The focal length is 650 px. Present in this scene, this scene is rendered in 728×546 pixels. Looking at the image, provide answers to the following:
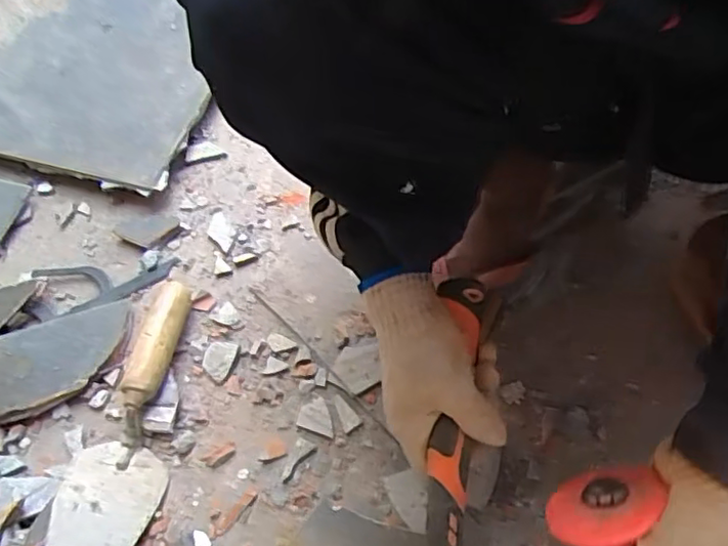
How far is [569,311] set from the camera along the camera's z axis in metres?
0.59

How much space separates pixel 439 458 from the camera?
0.45 m

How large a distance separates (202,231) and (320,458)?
272mm

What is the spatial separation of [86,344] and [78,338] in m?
0.01

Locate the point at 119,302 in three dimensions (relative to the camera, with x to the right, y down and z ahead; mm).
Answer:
(-236, 30, 635)

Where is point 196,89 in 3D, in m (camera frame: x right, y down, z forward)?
(-0.185, -0.202, 0.739)

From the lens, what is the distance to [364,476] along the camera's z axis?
540 millimetres

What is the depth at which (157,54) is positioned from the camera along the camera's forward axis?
31.08 inches

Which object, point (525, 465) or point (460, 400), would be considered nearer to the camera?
point (460, 400)

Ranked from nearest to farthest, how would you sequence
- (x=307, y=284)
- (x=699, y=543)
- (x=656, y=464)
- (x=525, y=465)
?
(x=699, y=543)
(x=656, y=464)
(x=525, y=465)
(x=307, y=284)

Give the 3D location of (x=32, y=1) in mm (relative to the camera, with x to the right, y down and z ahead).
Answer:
(-434, -353, 887)

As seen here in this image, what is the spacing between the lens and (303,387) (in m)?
0.58

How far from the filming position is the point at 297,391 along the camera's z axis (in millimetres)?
580

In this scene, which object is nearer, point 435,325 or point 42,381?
point 435,325

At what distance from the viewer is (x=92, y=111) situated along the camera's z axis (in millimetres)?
750

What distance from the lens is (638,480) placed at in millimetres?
393

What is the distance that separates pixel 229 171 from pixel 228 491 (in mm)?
344

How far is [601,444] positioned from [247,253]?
0.38 meters

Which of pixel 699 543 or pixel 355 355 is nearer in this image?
pixel 699 543

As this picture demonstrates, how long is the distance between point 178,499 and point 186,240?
261mm

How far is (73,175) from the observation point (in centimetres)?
71.5

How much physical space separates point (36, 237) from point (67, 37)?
0.29 meters

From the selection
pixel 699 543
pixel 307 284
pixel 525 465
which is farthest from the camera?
pixel 307 284
